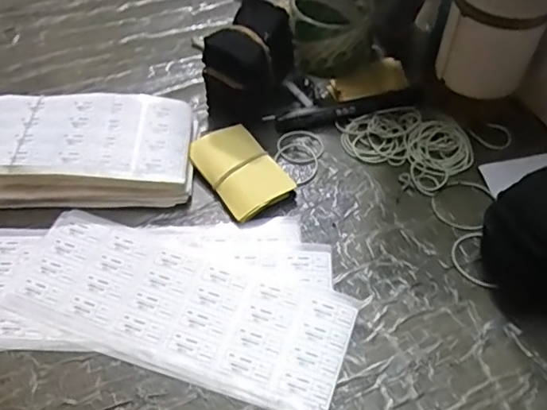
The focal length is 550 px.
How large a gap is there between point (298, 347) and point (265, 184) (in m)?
0.142

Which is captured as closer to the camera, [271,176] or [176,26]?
[271,176]

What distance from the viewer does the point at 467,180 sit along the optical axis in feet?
1.627

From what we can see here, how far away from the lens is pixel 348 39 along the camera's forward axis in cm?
52.2

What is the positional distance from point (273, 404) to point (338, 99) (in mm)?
300

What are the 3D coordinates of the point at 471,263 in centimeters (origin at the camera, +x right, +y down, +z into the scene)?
(16.0, 4.7, 44.6)

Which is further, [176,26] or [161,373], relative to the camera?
[176,26]

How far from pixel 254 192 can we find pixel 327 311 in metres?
0.118

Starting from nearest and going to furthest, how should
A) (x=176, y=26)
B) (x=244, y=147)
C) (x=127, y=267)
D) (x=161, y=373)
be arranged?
1. (x=161, y=373)
2. (x=127, y=267)
3. (x=244, y=147)
4. (x=176, y=26)

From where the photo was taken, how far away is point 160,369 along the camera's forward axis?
39.5 centimetres

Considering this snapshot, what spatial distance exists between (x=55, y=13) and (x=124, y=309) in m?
0.397

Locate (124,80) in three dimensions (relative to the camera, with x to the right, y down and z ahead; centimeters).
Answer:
(-15.5, -12.9, 57.6)

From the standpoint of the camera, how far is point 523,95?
1.699 feet

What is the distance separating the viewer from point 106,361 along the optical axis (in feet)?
1.304

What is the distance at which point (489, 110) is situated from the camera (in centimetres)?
53.9

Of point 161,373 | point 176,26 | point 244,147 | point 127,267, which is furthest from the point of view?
point 176,26

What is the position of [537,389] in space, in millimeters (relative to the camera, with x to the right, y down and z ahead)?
(184, 128, 385)

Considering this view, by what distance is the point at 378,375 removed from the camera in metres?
0.393

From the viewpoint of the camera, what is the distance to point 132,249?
0.453 meters

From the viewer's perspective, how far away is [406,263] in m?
0.446

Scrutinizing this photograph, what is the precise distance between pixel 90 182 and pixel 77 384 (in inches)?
6.49

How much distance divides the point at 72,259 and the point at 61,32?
0.308m

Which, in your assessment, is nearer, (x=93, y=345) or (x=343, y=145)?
(x=93, y=345)
